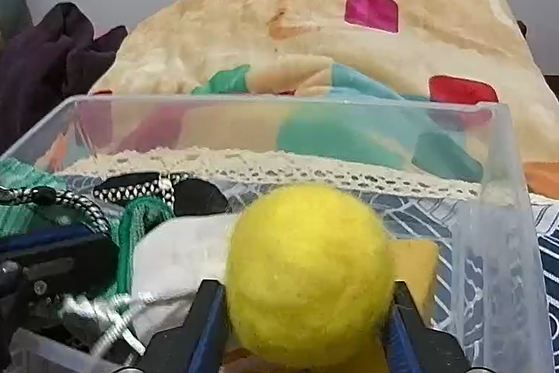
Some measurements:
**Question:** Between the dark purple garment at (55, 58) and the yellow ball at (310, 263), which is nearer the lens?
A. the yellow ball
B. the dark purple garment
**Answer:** A. the yellow ball

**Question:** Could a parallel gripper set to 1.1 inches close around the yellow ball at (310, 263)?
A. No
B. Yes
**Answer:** A. No

